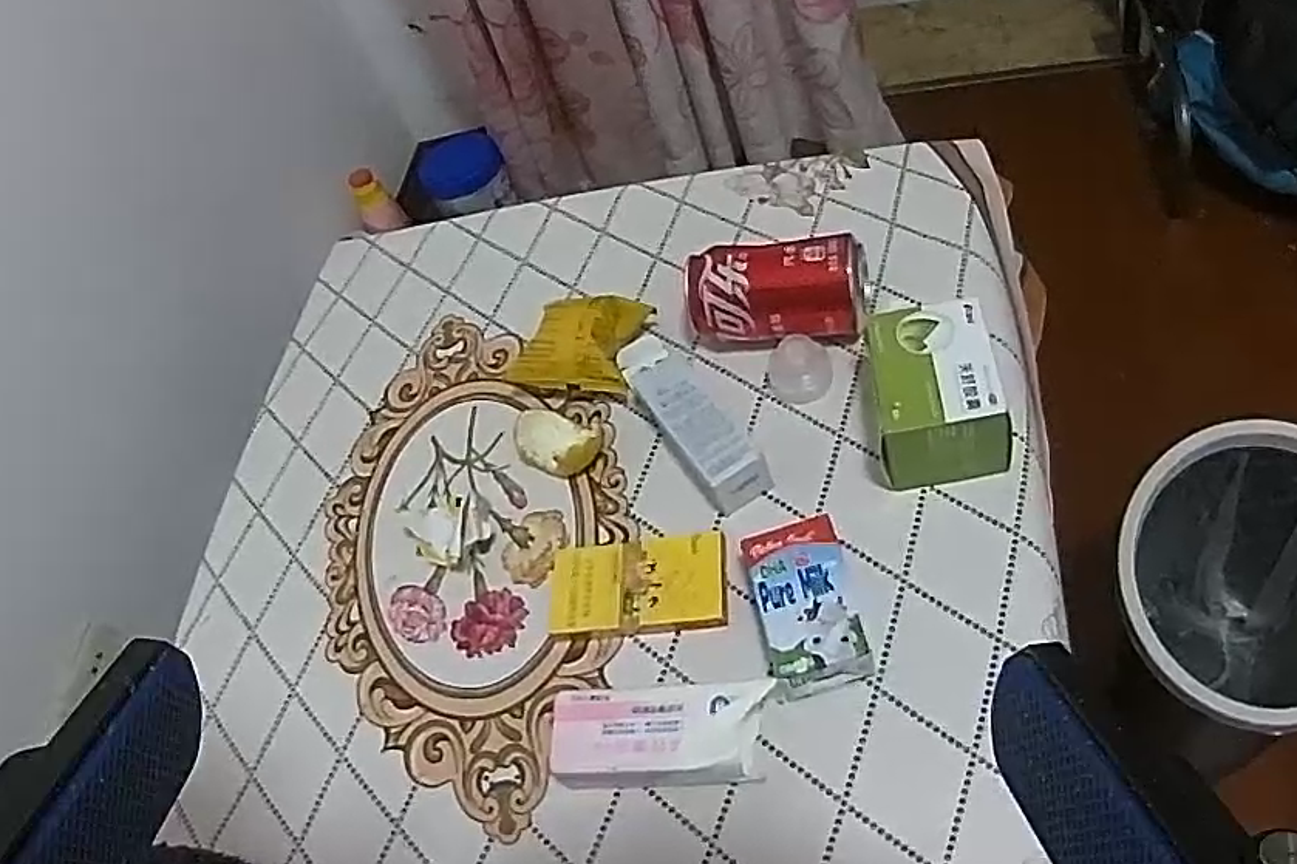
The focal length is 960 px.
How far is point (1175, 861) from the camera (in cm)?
6.4
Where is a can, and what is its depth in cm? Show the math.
Location: (776, 289)
Edge pixels: (683, 294), (863, 288)
Size in pixels = √((863 - 683)² + (294 - 288)²) = 180 px
True size ≈ 11.1 cm
Depth = focal length · true size / size in pixels = 960 · 11.1 / 180 = 59.2 cm
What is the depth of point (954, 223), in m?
0.633
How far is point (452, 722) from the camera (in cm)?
51.3
